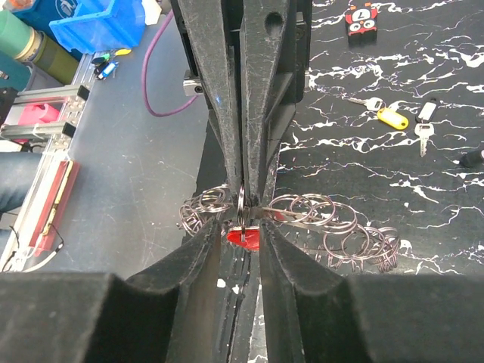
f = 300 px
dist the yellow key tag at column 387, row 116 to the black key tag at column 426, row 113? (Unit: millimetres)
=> 53 mm
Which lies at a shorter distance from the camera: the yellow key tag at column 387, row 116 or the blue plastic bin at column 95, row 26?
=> the yellow key tag
